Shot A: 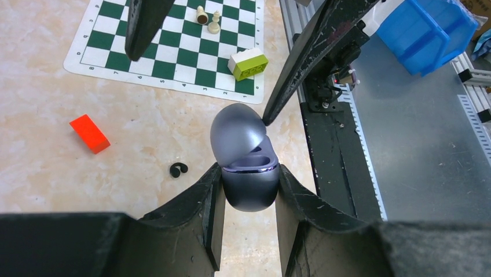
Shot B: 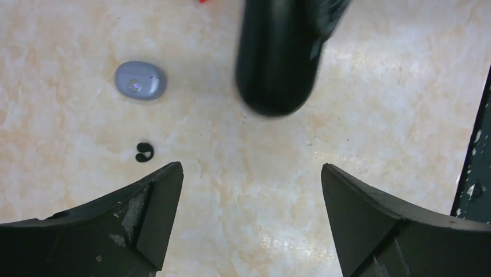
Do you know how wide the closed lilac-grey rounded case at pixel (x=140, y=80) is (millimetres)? approx. 62mm
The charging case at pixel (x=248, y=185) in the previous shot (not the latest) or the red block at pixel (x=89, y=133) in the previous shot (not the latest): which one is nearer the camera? the charging case
